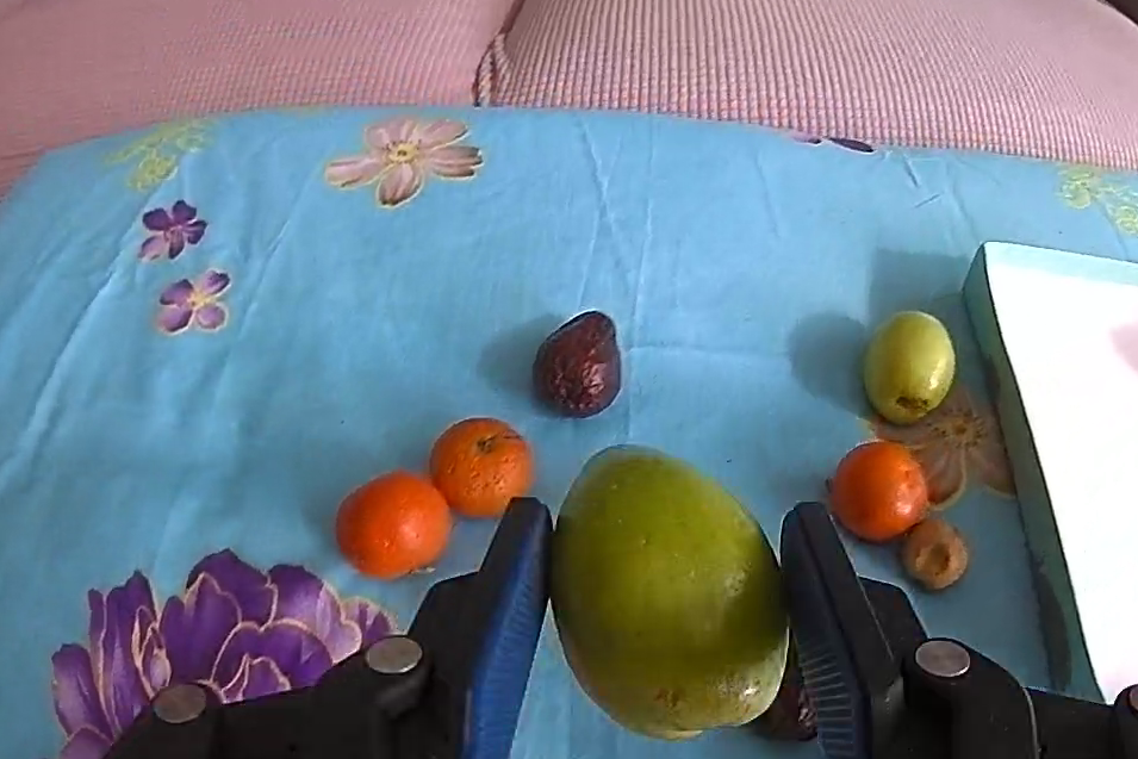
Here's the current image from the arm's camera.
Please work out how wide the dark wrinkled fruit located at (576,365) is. roughly 3.2 cm
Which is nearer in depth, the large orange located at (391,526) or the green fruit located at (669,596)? the green fruit
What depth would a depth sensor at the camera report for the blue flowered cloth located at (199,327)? roughly 28.5 cm
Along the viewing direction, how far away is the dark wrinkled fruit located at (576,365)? roughly 26.7 cm
